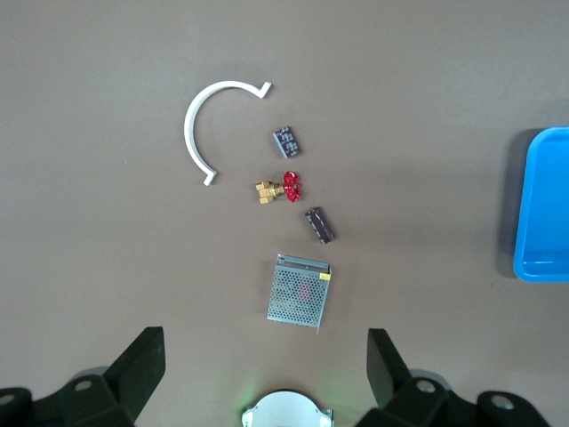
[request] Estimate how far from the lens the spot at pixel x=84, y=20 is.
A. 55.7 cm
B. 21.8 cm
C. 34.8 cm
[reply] A.
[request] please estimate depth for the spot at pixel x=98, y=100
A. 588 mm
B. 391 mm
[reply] A.
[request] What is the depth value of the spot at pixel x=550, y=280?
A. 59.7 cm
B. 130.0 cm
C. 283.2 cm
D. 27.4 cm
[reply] A.
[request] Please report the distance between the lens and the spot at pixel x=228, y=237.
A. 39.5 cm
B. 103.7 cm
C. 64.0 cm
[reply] C.
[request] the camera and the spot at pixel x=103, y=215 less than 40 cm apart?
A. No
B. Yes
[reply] A.
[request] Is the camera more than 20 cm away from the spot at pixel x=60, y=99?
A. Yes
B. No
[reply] A.
